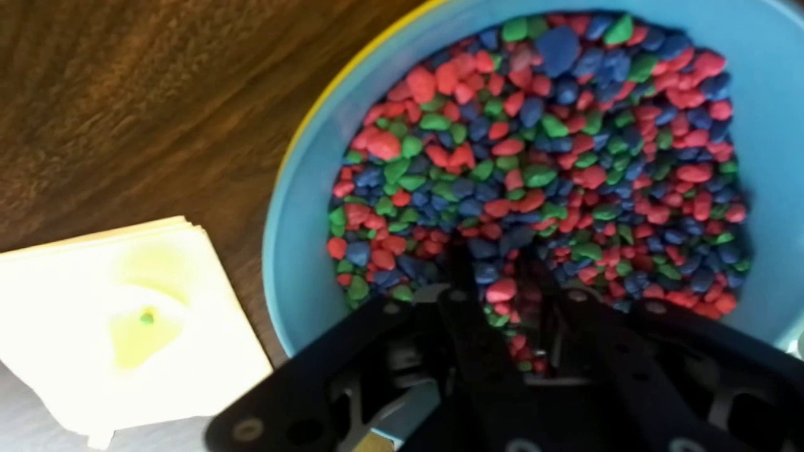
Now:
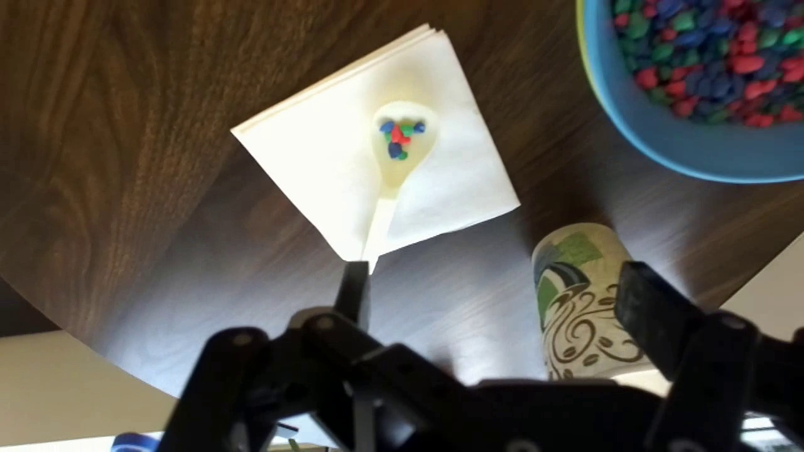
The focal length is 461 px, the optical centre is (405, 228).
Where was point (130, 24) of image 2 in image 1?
out of view
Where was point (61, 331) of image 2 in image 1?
out of view
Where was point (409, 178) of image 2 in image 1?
[157, 356]
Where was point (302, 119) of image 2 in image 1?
[24, 276]
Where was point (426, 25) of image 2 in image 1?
[181, 217]
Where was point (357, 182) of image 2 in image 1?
[91, 350]
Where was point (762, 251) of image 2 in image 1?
out of view
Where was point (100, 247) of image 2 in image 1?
out of view
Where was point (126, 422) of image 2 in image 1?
out of view
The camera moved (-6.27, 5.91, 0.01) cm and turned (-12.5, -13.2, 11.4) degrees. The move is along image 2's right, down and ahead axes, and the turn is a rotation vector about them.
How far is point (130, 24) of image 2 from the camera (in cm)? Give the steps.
Match in image 1: out of view, so can't triangulate
Estimated depth: about 21.2 cm
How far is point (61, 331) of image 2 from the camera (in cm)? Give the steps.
Match in image 1: out of view, so can't triangulate
Estimated depth: about 119.7 cm
